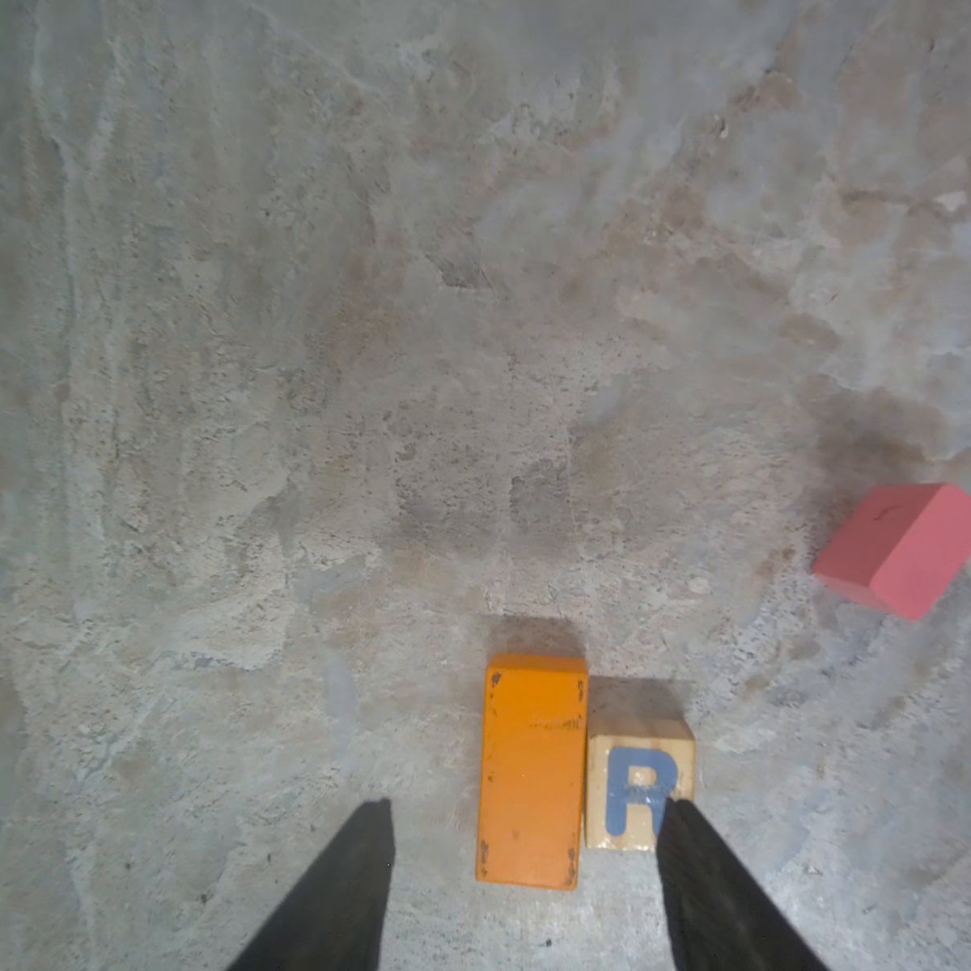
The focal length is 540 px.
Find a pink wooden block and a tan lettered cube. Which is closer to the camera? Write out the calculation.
Pink wooden block: pixel (891, 561), depth ≈ 12.9 cm
Tan lettered cube: pixel (638, 750), depth ≈ 15.0 cm
Compare the depths: 12.9 < 15.0
Answer: pink wooden block
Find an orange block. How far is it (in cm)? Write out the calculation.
Pixel: (535, 689)
Endpoints: (482, 769), (583, 774)
Size in the image = √((583 - 482)² + (774 - 769)²) = 101 px
Actual size ≈ 2.8 cm
Depth = focal length × actual size / size in the image = 540 × 2.8 / 101 = 15.0 cm
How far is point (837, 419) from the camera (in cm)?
15.7
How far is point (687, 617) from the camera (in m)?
0.162
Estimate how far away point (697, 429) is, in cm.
16.0
